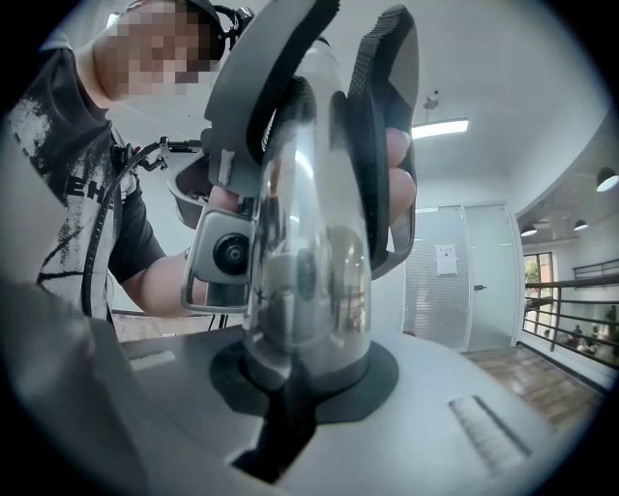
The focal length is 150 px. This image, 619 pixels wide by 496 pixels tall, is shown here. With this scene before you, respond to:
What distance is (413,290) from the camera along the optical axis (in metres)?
1.929

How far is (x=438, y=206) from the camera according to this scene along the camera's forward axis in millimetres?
1914

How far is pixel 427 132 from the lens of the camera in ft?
3.812

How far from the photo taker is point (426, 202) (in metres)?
2.044

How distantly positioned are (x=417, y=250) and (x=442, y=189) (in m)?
1.186

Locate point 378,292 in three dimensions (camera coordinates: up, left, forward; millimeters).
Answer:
(-795, -1124, 2204)

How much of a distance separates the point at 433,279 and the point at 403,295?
53.0 cm

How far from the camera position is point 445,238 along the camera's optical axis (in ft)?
5.905

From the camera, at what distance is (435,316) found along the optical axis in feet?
5.443

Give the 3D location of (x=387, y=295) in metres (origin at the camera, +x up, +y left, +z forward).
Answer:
(-0.842, -1.243, 2.118)

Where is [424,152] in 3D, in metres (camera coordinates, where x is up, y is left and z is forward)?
(1.734, -2.176, 2.097)

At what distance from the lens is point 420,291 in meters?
1.872

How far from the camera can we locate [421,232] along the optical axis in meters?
2.026

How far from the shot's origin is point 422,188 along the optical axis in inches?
83.10
